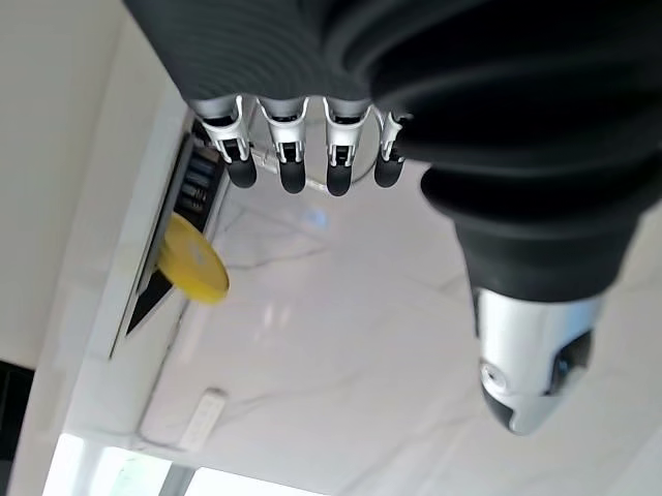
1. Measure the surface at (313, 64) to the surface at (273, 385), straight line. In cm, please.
100.9
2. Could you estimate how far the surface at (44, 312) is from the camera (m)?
0.312
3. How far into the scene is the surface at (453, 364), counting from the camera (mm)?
1041
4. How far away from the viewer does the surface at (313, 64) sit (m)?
0.069
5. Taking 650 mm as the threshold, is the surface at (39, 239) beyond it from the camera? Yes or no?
No
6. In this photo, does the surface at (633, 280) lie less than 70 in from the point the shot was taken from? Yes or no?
Yes
